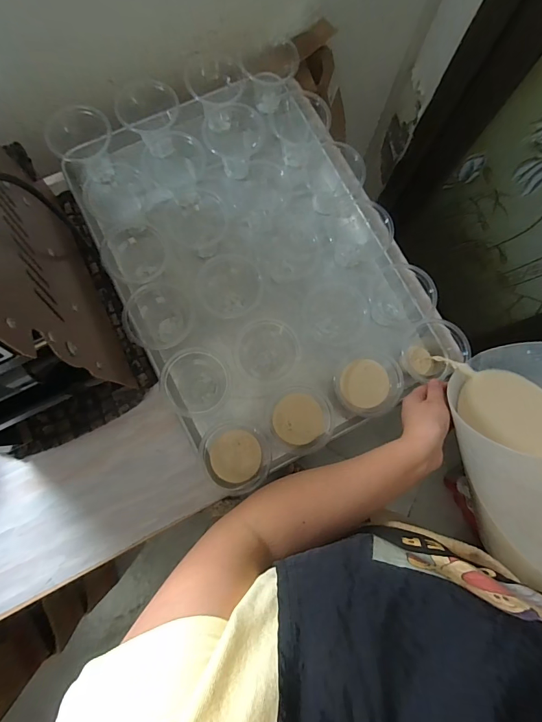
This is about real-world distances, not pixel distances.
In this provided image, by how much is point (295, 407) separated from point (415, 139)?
0.898m

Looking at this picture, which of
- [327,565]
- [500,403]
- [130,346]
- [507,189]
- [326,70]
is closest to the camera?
[327,565]

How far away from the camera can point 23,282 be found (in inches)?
12.39

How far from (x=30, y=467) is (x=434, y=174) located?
1158mm

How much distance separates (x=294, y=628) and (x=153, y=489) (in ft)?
1.297

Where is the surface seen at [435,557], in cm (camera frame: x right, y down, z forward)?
(13.4, 16.0, 29.6)

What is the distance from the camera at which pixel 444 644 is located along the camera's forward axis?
0.610 ft

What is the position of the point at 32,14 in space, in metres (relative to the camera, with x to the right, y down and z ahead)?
(-0.332, -0.482, 0.505)

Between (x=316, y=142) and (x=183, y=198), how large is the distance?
0.240 meters

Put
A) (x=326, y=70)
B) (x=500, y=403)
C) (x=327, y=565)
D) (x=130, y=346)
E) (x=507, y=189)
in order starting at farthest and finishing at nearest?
(x=507, y=189) → (x=326, y=70) → (x=130, y=346) → (x=500, y=403) → (x=327, y=565)

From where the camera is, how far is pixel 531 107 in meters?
0.735

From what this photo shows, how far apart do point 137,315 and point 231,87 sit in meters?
0.386

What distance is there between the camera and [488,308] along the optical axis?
1092 mm

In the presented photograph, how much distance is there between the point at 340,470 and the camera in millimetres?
356

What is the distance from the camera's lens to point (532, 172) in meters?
0.794

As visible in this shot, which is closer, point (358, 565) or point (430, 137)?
point (358, 565)

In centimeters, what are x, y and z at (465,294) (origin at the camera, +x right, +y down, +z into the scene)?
(61.5, -21.0, 114.6)

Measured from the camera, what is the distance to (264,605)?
199 millimetres

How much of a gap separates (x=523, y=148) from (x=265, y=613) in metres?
1.006

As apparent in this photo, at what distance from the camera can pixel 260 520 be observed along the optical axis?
0.309 meters

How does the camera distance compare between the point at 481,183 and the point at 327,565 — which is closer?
the point at 327,565

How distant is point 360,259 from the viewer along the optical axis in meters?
0.601

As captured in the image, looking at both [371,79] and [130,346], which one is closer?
[130,346]
